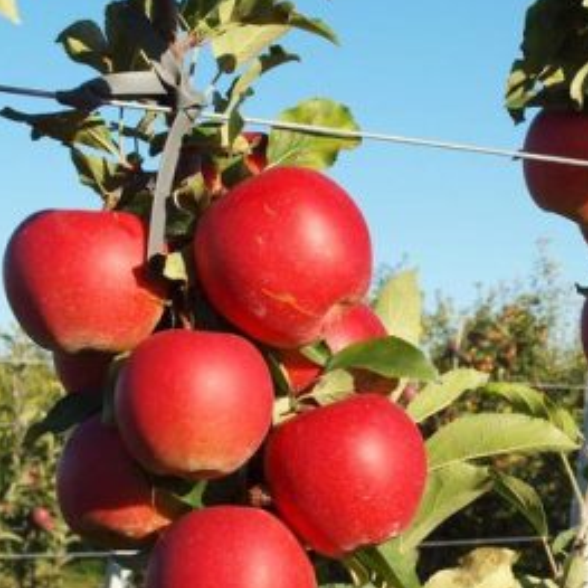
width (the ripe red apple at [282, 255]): 8 cm
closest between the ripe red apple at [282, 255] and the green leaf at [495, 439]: the ripe red apple
